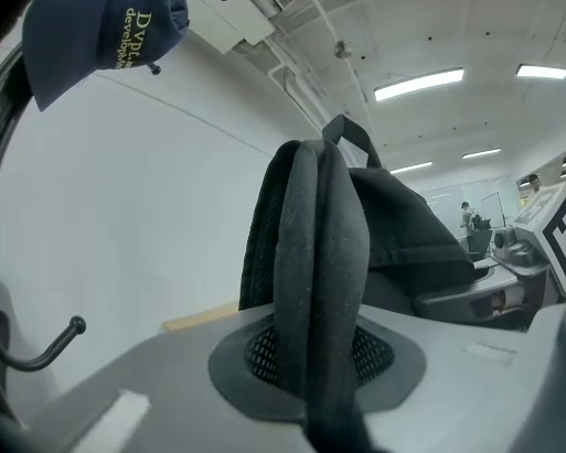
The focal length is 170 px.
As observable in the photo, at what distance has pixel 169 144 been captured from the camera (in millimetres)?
917

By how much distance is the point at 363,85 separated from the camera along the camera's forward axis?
6.320ft

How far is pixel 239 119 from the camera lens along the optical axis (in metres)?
1.41

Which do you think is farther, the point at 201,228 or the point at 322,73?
the point at 322,73

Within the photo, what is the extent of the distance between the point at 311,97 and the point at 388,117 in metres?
2.15

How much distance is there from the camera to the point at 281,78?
54.26 inches

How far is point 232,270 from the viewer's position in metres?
1.22

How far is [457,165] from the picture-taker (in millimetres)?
2895

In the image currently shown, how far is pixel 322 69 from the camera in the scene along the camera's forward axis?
1779 millimetres

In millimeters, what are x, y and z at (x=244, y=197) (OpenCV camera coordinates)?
(-331, -242, 1408)

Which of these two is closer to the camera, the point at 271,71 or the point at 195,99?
the point at 195,99

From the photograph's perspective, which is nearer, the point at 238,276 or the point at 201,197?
the point at 201,197

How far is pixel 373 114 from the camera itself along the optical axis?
2523 mm

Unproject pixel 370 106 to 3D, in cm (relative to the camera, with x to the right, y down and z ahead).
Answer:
(153.0, -222.4, 235.0)

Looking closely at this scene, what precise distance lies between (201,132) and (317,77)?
1.70 m

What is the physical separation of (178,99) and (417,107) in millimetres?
3671

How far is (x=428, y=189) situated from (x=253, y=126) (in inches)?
193.16
